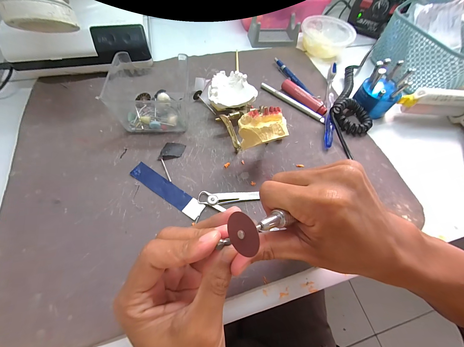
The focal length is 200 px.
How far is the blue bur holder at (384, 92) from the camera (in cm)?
30.9
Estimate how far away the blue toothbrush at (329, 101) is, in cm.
32.1
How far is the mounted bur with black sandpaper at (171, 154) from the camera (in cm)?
25.8
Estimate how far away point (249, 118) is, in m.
0.226
